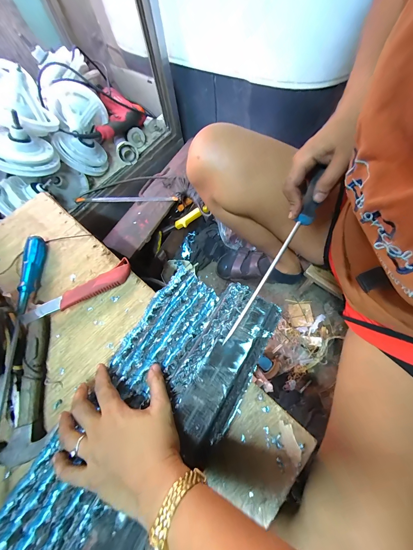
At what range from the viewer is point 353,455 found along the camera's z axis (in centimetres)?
31.7

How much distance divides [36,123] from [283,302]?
30.85 inches

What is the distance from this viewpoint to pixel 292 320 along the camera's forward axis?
64.7 cm

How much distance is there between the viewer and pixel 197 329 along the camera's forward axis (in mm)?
321

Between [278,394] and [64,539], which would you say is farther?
[278,394]

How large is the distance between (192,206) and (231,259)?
21.5cm

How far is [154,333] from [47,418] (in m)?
0.175

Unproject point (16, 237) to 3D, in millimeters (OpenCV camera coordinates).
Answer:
(-356, -69, 418)

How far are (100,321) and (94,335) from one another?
0.074 feet

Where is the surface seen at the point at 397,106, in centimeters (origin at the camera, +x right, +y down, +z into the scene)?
(15.4, -13.6, 18.0)

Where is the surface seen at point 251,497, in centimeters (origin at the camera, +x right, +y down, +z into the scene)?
(5.1, 25.3, 25.4)

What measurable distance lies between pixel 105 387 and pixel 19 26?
33.47 inches

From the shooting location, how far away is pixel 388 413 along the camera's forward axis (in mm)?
347

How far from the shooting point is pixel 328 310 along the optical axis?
0.664 m

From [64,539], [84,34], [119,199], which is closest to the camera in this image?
[64,539]

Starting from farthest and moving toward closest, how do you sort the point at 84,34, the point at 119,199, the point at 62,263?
the point at 84,34 > the point at 119,199 > the point at 62,263

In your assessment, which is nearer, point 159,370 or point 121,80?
point 159,370

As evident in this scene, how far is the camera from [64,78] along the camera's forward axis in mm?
564

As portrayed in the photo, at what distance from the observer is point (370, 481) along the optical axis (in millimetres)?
293

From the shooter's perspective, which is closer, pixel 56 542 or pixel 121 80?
pixel 56 542

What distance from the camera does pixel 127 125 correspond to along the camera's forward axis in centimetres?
68.2

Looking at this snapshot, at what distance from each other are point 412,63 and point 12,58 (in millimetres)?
860

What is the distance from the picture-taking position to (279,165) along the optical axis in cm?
37.1
